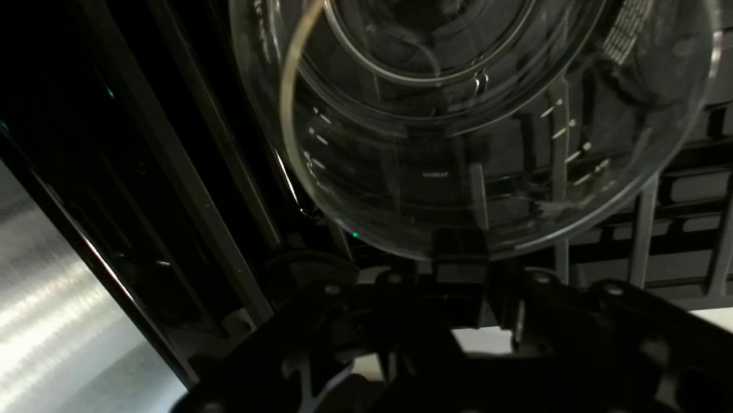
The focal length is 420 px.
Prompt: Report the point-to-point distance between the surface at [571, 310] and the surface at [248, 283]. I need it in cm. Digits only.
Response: 29.6

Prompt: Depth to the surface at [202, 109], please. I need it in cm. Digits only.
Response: 28.0

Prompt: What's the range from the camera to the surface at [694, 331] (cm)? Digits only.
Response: 10.1

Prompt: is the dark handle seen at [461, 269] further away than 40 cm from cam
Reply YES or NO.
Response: NO

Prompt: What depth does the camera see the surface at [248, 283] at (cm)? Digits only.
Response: 35.4

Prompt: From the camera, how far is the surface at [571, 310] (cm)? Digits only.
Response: 10.2

